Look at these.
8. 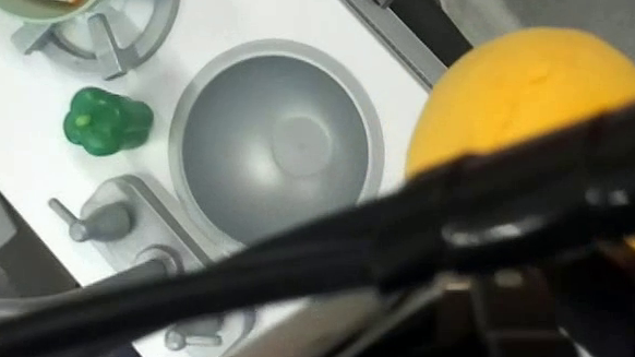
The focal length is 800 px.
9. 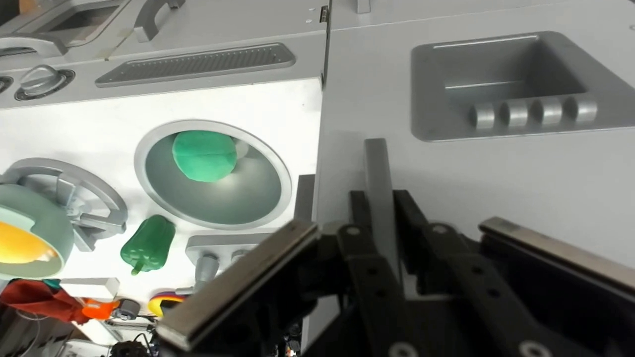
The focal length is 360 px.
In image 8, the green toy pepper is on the left.
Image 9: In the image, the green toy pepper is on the left.
